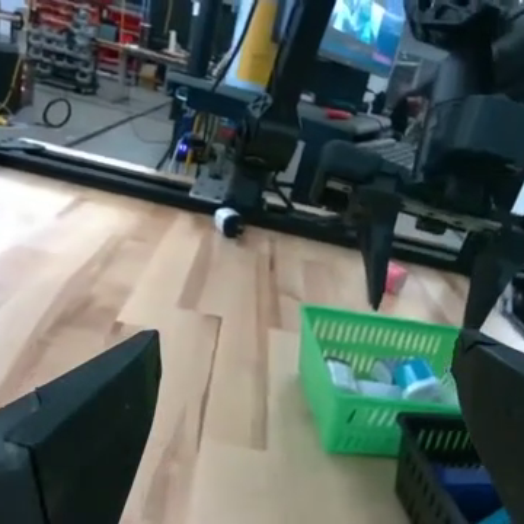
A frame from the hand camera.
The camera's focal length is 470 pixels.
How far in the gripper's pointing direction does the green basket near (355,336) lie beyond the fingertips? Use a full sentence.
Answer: The remaining forward travel before the fingers are even with the green basket is 25.3 centimeters.
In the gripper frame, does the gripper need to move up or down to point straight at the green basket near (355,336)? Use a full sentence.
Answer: In the gripper's frame, the vertical direction toward the green basket near (355,336) is down.
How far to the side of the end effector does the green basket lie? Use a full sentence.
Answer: For the fingers to line up with the green basket, the hand should shift 6.5 centimeters right.
